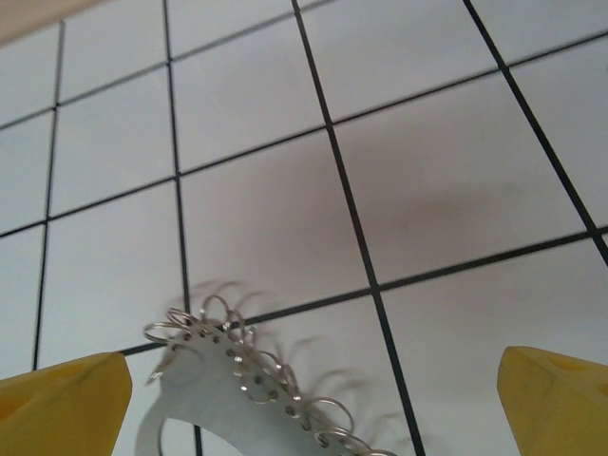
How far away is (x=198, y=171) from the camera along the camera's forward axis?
0.233m

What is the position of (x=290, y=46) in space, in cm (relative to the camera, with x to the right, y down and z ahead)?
(-0.9, -12.4, 24.9)

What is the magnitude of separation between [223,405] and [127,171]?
16.1 cm

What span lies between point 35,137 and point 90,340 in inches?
6.85

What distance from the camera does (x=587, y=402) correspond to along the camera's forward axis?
0.212 ft

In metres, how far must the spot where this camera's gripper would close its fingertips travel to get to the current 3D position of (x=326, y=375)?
0.087

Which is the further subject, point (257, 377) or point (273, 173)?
point (273, 173)

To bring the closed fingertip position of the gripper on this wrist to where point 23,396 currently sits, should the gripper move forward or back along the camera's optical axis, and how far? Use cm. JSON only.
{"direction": "back", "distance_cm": 2.3}

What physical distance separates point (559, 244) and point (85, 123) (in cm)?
30.8

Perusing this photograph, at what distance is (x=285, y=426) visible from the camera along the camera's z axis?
17.0cm

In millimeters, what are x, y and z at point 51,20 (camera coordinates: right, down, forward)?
(-226, -189, 333)

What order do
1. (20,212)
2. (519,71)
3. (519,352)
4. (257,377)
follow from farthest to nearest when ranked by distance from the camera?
(20,212) > (519,71) > (257,377) > (519,352)

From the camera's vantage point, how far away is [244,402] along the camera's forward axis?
0.178 metres

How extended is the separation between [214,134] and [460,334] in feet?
0.597

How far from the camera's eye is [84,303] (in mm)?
221

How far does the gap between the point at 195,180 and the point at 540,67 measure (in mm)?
203

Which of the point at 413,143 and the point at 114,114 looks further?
the point at 114,114

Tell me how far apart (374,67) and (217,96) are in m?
0.104

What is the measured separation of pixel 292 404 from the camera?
171mm

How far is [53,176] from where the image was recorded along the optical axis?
26.5cm

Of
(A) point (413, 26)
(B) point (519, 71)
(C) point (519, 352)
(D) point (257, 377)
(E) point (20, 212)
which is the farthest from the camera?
(E) point (20, 212)

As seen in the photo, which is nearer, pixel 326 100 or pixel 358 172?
pixel 358 172

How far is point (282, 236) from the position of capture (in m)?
0.203

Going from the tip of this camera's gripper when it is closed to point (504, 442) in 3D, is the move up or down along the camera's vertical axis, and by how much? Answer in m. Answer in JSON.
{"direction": "down", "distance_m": 0.049}

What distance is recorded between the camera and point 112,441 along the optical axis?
0.286 feet

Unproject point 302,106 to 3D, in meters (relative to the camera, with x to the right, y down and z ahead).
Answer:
(-0.001, -0.076, 0.229)

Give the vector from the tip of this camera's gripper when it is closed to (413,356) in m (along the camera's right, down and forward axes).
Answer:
(0.047, 0.021, 0.073)
